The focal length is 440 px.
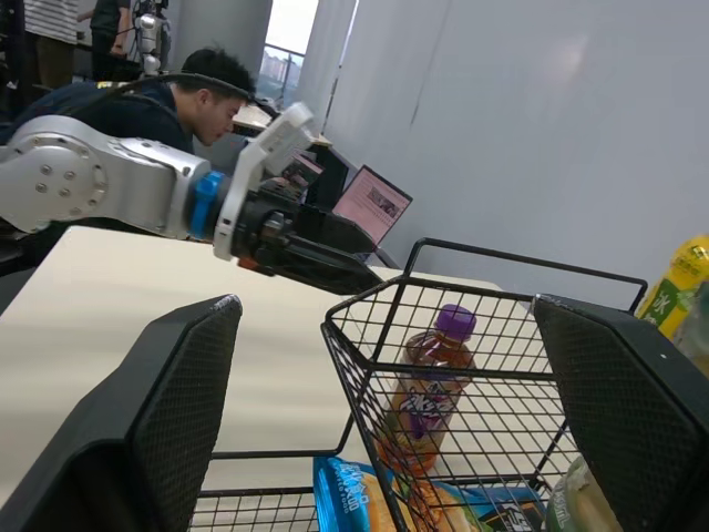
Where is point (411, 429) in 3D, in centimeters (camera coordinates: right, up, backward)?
(4.3, -12.8, -34.3)

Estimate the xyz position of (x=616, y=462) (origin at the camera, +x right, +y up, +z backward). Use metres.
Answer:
(0.044, -0.033, -0.073)

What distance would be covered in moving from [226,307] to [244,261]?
8.33 inches

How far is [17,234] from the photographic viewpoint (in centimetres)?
26.4

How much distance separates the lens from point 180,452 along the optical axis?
6.8 cm

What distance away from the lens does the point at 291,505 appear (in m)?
0.292

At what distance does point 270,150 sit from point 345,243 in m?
0.092

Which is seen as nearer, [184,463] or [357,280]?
[184,463]

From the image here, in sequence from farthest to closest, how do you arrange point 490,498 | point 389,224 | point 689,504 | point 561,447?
point 389,224 > point 561,447 > point 490,498 > point 689,504

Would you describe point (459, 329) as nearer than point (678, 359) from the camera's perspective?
No

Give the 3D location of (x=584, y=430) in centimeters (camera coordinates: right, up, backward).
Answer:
(4.4, -3.1, -8.3)

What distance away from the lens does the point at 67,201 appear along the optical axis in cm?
26.0

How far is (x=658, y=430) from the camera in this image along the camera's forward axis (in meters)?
0.064

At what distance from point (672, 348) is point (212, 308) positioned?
0.268 feet

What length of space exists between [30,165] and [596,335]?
293 mm

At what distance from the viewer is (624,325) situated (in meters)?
0.075

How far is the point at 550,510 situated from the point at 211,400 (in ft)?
0.495

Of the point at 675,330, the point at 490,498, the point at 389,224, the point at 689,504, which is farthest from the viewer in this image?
the point at 389,224

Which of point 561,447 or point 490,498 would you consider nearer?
point 490,498

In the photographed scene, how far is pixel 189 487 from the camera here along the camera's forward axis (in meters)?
0.072

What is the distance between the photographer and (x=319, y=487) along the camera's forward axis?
26.2 cm

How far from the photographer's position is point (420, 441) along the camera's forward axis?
1.138 ft
